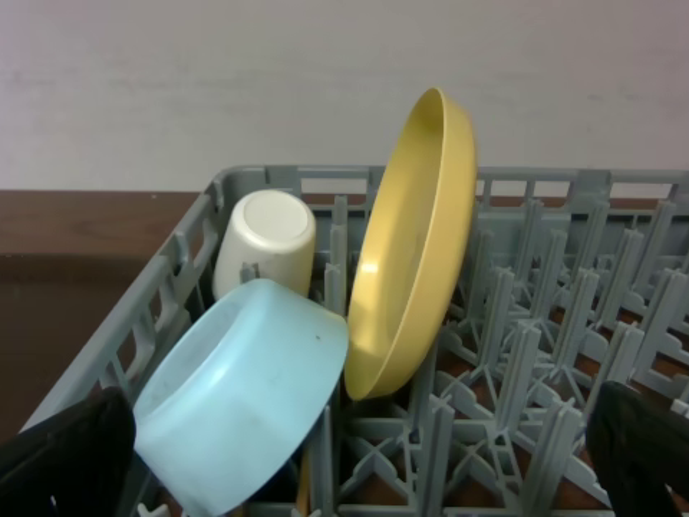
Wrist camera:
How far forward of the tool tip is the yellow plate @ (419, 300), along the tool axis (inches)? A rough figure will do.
approx. 4 inches
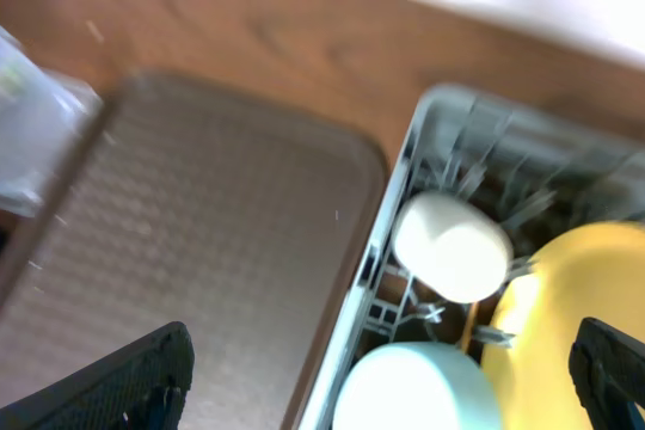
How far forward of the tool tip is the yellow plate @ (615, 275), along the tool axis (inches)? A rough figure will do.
approx. 6 inches
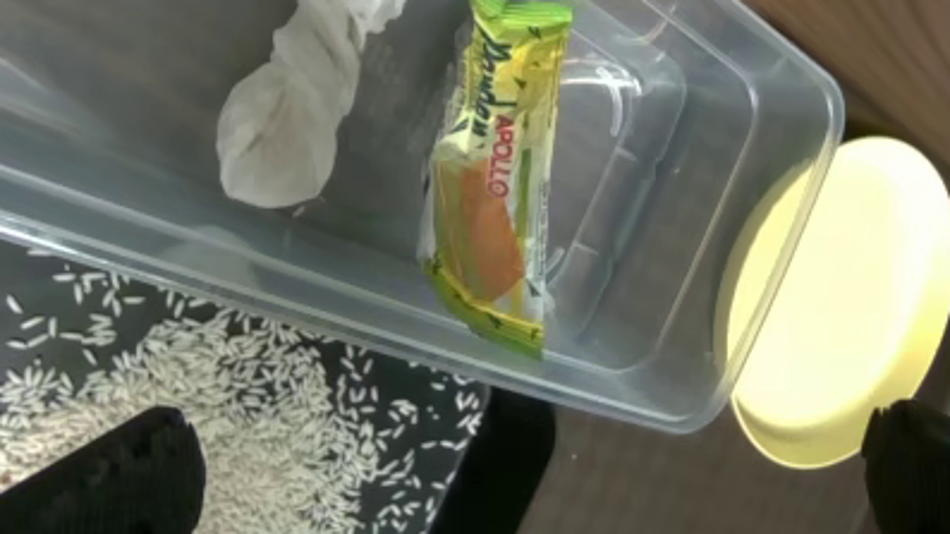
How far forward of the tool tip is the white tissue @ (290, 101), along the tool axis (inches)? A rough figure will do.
approx. 6 inches
